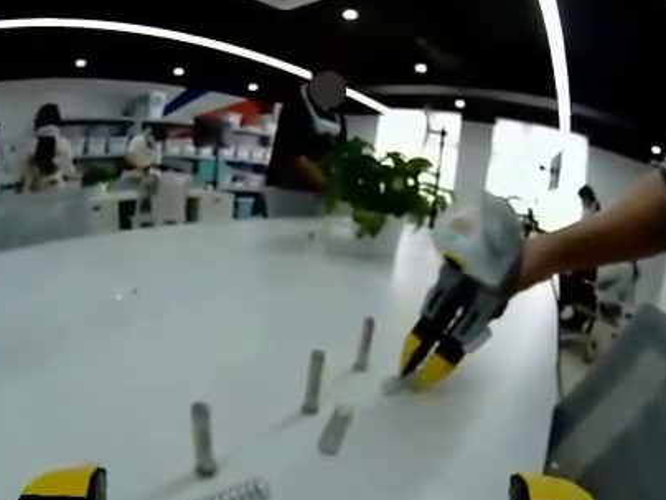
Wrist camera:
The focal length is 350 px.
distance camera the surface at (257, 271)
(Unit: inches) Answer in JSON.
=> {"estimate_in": 27.4}
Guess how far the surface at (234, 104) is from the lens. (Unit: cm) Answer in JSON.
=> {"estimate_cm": 499.9}
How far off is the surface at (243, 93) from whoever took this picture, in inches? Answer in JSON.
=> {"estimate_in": 198.1}
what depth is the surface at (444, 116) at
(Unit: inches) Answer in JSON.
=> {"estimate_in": 194.9}
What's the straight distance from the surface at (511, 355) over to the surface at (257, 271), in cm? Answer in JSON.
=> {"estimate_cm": 49.6}
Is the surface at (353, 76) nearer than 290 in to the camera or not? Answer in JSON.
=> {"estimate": true}
